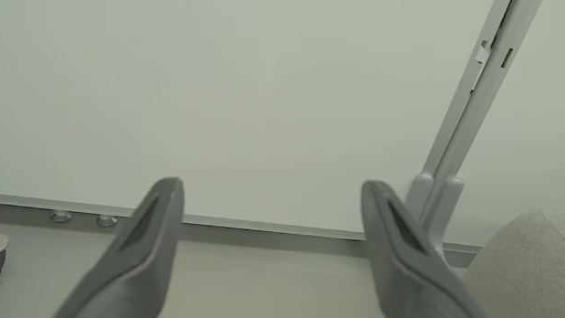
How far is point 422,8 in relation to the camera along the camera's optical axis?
73.2 cm

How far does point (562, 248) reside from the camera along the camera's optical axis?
0.59 metres

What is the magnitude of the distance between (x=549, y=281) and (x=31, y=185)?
0.81 metres

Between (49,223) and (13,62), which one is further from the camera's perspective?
(49,223)

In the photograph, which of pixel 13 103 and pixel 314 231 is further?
pixel 314 231

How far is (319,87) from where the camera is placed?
768mm

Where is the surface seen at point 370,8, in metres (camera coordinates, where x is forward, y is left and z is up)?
(0.719, -0.139, 0.237)

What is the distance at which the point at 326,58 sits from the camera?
29.36 inches

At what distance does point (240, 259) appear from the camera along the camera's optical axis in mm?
891

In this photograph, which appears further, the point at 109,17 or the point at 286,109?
the point at 286,109

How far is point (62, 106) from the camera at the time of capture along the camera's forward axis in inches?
27.87

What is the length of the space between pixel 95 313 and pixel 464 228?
100.8 centimetres

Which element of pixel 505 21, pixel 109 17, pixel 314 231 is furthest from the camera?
pixel 314 231

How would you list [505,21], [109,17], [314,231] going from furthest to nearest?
[314,231] > [505,21] > [109,17]

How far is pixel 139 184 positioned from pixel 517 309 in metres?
0.62

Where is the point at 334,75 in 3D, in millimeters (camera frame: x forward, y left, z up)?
(763, -89, 141)

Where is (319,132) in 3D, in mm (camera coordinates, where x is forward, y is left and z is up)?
(810, -69, 47)

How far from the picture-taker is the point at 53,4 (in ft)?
2.08

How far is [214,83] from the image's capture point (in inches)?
28.87

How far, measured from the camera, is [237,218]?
87.1cm

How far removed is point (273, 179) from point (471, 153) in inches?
15.28

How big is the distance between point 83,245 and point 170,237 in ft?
2.68

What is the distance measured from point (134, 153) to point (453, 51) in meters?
0.57
